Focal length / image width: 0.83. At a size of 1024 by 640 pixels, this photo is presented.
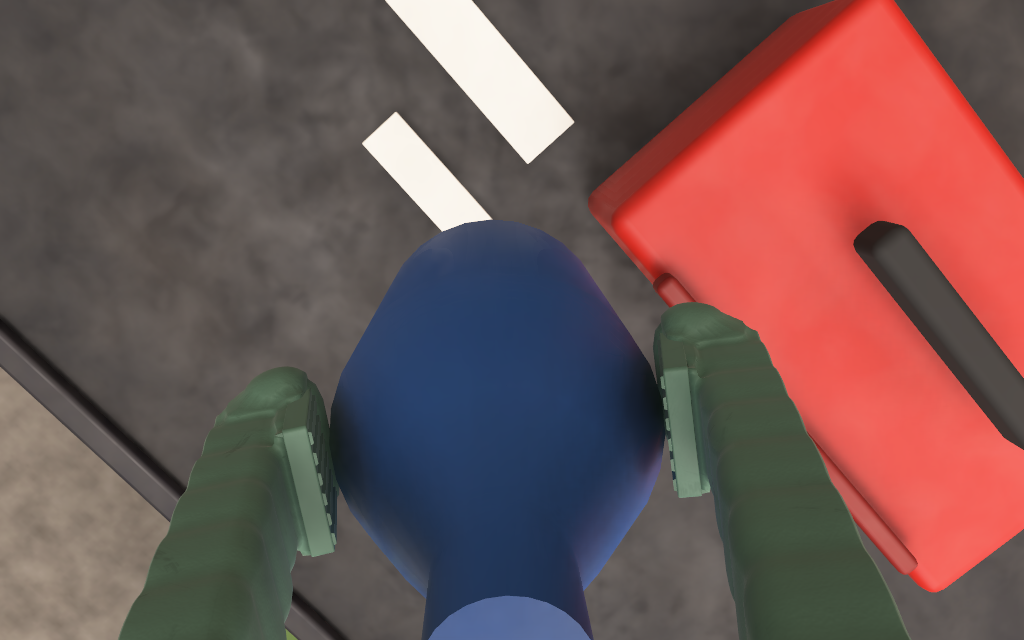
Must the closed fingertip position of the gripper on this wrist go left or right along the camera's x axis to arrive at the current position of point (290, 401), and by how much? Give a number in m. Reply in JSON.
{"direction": "left", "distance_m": 0.050}

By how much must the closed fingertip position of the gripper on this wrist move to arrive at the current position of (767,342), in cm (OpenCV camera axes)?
(14.2, -1.3, 22.5)

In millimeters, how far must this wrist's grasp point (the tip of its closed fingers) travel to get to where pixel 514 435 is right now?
61

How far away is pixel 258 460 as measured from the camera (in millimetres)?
184

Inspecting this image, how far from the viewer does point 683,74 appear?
21.29 inches

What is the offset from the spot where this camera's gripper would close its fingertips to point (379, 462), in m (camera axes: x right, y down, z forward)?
(-0.024, 0.007, -0.045)

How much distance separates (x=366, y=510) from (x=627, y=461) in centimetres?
6.1

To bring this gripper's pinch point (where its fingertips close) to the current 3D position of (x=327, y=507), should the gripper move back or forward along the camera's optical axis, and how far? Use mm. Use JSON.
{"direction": "back", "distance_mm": 29}

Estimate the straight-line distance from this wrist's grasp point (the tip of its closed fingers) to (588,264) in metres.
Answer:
0.344

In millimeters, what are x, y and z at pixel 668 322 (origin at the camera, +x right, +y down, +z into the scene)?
(40, 1, 219)

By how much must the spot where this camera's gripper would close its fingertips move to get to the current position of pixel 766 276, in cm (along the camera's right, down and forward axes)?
(13.9, -4.8, 21.7)

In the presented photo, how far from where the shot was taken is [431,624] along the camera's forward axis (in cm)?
13.2

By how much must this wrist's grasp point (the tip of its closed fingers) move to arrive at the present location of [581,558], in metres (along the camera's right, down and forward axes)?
(0.018, 0.021, -0.070)

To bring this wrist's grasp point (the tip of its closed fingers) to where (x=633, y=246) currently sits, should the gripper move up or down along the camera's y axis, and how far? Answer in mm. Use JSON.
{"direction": "up", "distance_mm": 63}

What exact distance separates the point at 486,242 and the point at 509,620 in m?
0.162

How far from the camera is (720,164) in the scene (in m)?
0.435

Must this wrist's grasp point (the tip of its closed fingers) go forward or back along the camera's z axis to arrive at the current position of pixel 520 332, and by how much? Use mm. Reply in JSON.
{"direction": "back", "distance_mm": 33}

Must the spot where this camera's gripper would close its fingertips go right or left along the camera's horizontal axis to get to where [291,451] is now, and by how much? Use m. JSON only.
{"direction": "left", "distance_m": 0.045}

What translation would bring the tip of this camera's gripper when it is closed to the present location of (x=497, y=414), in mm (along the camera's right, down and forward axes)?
(2, -5, -56)
